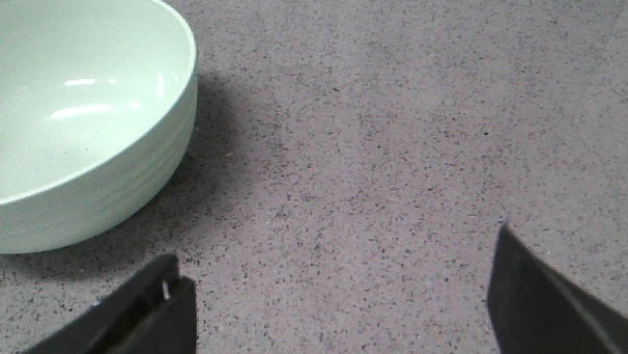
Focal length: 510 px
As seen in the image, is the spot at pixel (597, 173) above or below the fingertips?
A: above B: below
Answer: A
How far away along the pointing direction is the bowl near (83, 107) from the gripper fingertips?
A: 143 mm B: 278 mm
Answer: B
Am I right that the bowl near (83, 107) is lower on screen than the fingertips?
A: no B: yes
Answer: A
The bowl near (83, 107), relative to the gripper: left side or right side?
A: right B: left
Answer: B
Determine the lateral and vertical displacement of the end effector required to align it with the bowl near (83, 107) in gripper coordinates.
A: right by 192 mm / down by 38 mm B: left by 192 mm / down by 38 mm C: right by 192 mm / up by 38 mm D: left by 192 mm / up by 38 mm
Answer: B
